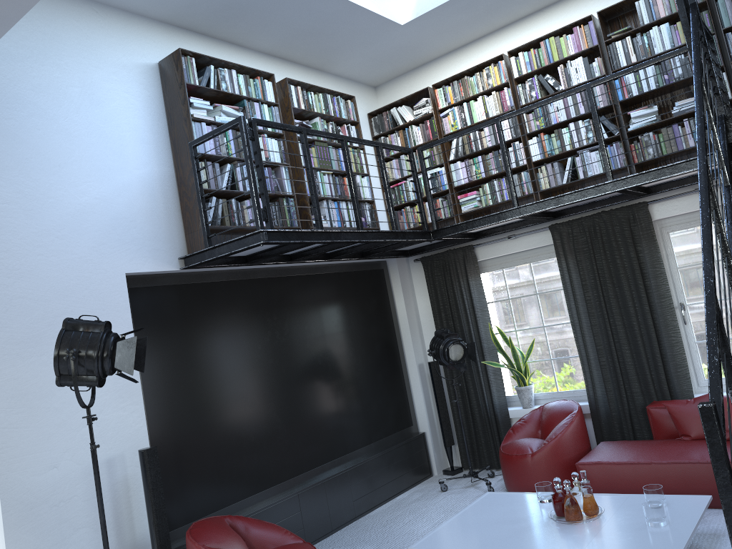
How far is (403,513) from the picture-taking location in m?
5.80

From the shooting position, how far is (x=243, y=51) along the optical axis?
598cm

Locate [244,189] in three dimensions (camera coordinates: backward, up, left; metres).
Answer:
(-5.25, 0.49, 1.01)

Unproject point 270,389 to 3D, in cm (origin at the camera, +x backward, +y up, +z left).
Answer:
(-549, -122, 83)

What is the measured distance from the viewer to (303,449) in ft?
18.5

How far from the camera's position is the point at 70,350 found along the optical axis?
3.40m

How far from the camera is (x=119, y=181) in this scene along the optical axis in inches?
183

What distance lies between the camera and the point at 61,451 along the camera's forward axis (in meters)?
3.92

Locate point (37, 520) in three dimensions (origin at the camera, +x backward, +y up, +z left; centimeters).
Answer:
(-373, -160, 194)

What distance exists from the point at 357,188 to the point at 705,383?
370 centimetres

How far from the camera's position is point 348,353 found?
6395mm

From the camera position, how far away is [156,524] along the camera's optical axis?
13.3ft

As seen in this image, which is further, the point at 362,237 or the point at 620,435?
the point at 620,435

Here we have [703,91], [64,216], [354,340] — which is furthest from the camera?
[354,340]

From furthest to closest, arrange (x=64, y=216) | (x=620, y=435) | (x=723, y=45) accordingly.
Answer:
1. (x=620, y=435)
2. (x=723, y=45)
3. (x=64, y=216)

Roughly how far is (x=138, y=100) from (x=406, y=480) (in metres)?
4.48

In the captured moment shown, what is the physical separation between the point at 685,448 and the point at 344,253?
3.30 m

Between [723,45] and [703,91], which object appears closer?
[703,91]

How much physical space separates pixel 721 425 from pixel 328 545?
4222mm

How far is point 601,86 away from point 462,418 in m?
3.66

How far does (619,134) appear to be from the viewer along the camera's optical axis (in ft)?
18.6

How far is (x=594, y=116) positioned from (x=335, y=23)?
2469mm
